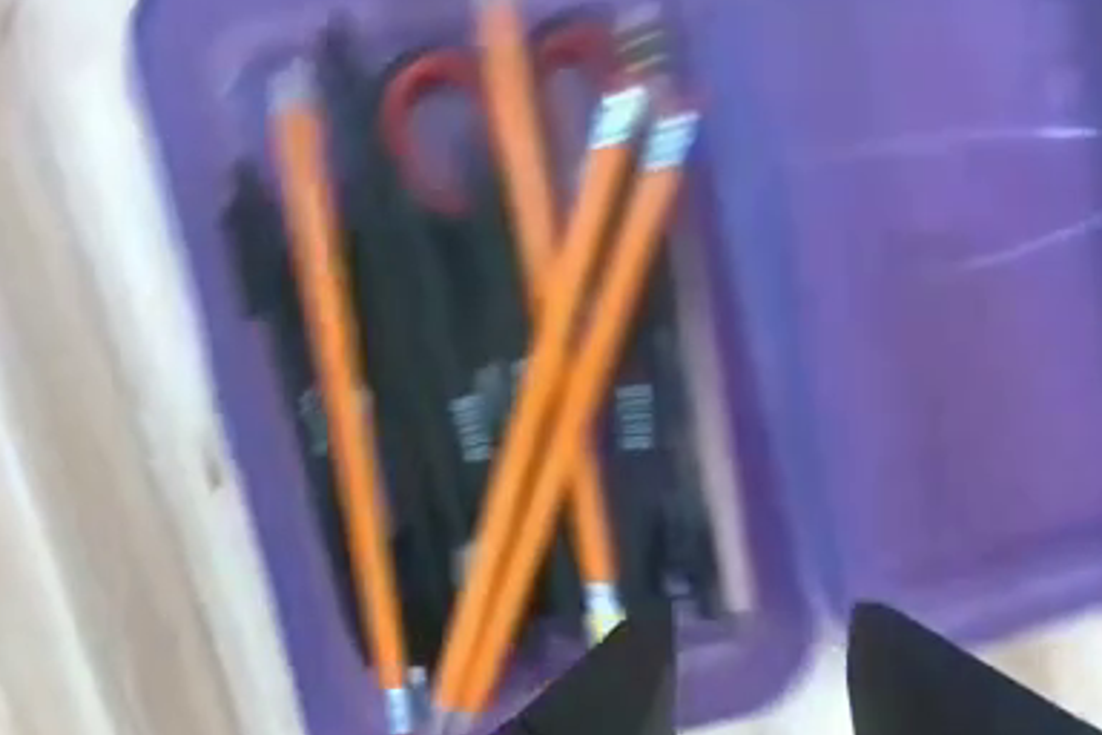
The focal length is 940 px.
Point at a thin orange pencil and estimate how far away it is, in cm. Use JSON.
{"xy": [299, 130], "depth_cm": 25.2}
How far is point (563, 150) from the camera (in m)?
0.254
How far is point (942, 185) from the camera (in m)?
0.284
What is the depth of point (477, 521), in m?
0.260
